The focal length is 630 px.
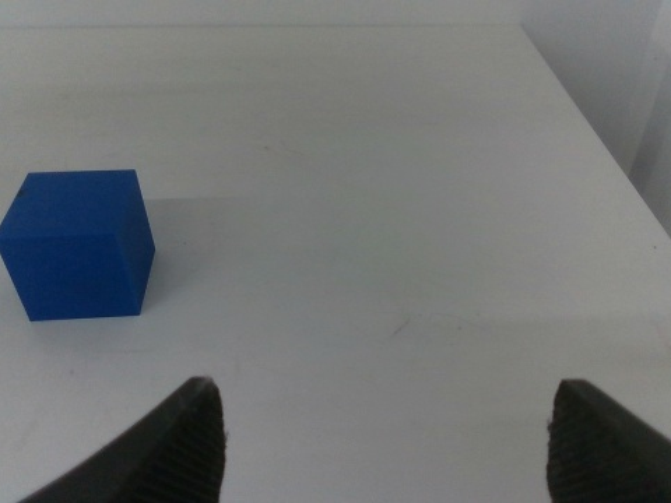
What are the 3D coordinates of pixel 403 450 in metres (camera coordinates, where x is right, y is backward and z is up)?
(0.027, -0.250, -0.079)

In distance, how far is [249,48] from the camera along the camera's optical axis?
56.2 centimetres

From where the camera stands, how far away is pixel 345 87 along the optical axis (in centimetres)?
50.4

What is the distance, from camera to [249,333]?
0.300 m

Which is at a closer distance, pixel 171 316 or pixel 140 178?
pixel 171 316

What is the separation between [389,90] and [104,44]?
0.848 ft

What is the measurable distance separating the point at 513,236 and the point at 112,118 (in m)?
0.294

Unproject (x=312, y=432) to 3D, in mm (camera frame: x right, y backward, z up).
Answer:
(-9, -257, -73)

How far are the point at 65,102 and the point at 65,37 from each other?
0.435ft

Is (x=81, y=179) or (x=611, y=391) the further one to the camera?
(x=81, y=179)

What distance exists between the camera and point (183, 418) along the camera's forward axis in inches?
3.84

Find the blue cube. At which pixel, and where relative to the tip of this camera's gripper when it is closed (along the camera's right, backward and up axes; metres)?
[76,245], offset (-0.122, -0.160, 0.034)

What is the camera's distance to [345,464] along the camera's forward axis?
24.6cm

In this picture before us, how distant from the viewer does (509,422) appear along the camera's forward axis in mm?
259

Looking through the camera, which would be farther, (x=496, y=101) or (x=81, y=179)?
(x=496, y=101)

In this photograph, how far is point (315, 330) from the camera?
0.987 feet

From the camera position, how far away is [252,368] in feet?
0.929

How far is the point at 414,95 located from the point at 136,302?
0.932 feet
